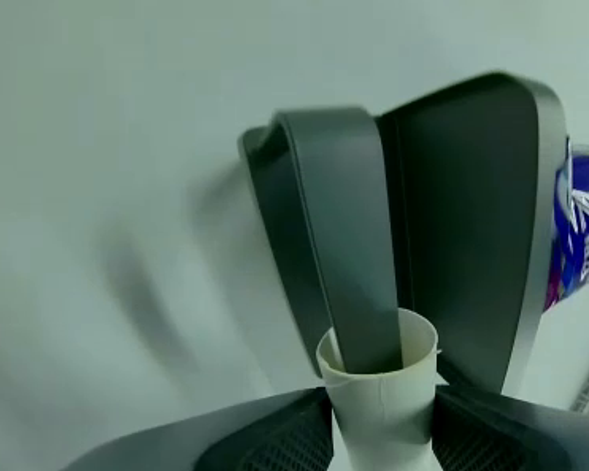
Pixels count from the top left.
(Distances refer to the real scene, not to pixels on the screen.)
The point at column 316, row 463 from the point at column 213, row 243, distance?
0.114 metres or so.
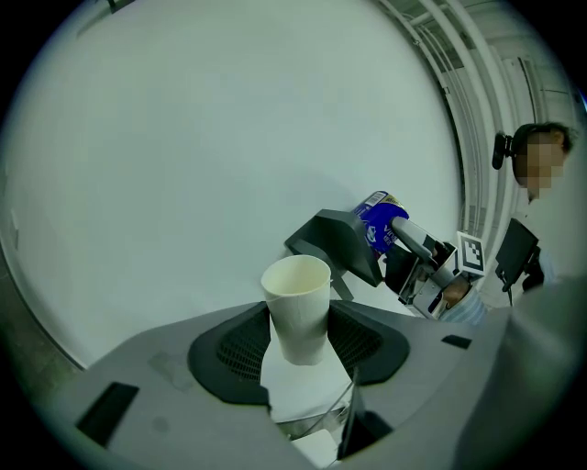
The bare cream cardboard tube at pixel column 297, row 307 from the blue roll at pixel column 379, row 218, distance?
0.199 metres or so.
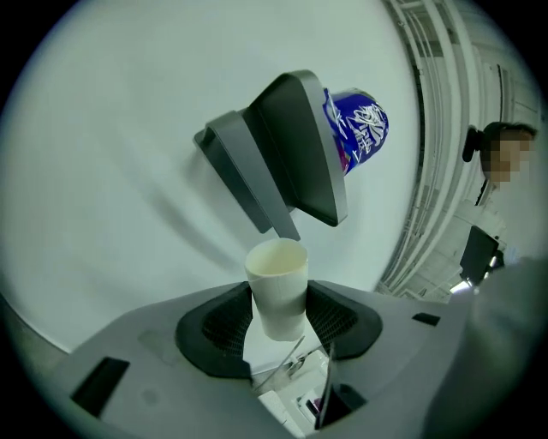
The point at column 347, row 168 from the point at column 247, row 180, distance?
0.108 metres or so.
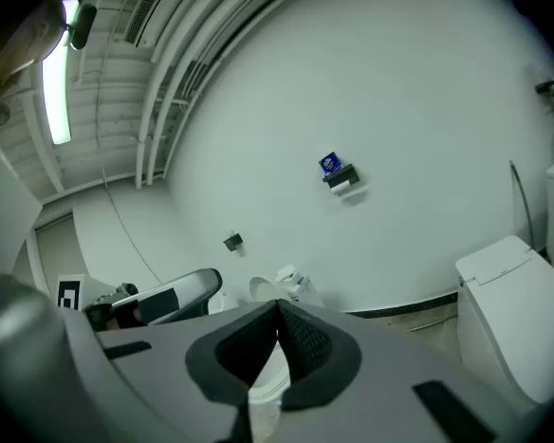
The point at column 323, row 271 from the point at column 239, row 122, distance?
1.334 metres or so.
